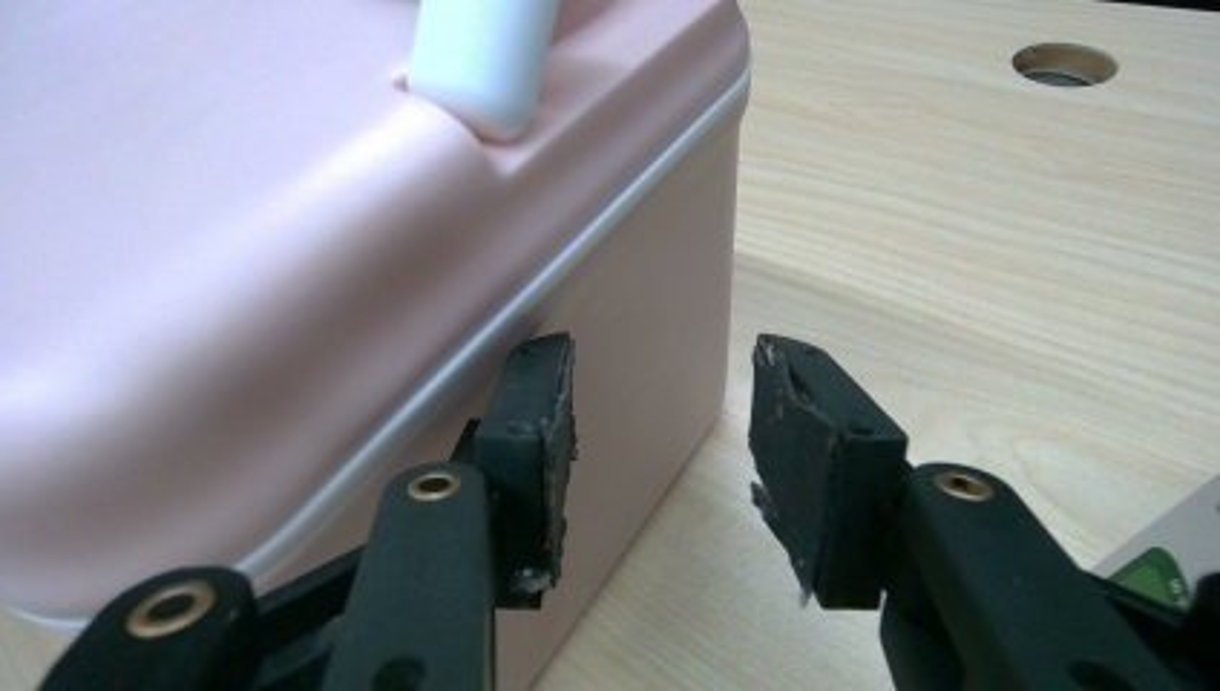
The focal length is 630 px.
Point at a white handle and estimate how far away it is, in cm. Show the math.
Location: (481, 35)
Opposite edges: (415, 50), (542, 73)
Span in pixels = sqrt((542 - 415)**2 + (73 - 50)**2) = 129 px
Physical span ~ 2.1 cm
Depth = focal length * physical span / span in pixels = 630 * 2.1 / 129 = 10.3 cm
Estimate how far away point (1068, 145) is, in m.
0.295
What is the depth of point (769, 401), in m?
0.097
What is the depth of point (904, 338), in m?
0.238
